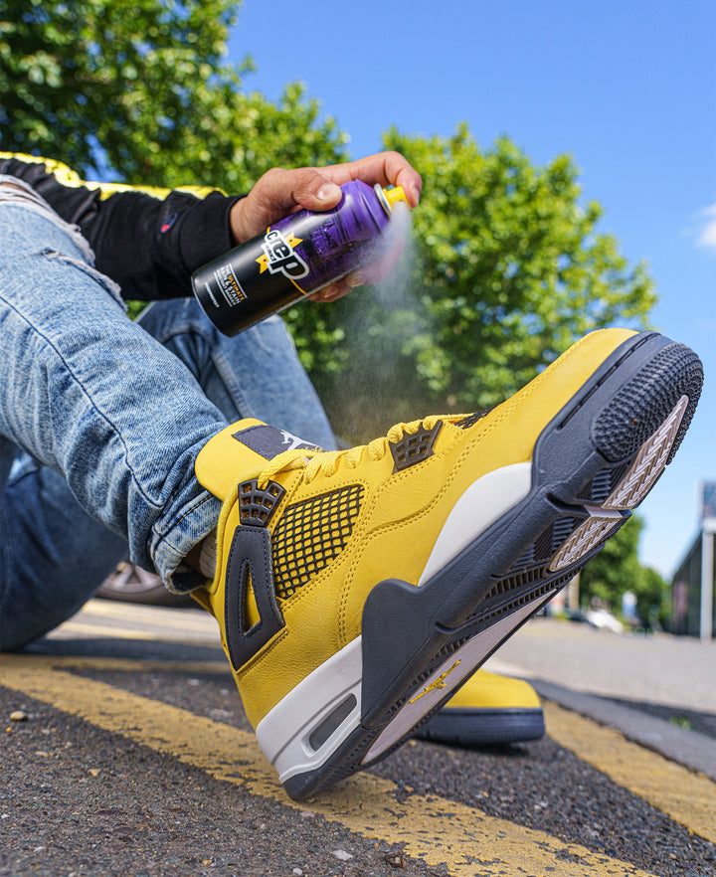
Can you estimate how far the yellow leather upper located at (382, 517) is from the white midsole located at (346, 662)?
7.4 centimeters.
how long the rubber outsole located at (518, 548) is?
27.2 centimeters.
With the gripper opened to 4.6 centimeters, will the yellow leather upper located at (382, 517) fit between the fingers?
Nope.
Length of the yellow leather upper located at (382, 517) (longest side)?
25.7 centimeters.
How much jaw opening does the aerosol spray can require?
5.5 centimeters.
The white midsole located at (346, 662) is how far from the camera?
51.9 centimeters.
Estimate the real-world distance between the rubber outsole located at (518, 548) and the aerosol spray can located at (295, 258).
32.2 centimeters.
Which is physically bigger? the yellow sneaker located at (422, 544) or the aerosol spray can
The yellow sneaker.
